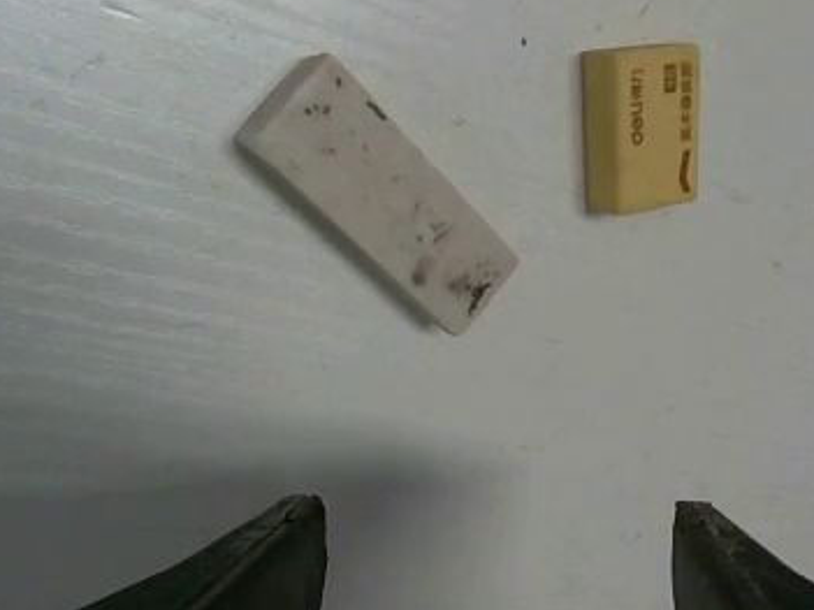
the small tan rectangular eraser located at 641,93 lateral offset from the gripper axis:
2.7 cm right
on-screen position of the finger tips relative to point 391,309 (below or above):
below
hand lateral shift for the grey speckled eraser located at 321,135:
2.9 cm left
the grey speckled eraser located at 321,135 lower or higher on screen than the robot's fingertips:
higher
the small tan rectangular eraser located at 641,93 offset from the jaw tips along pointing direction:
8.3 cm
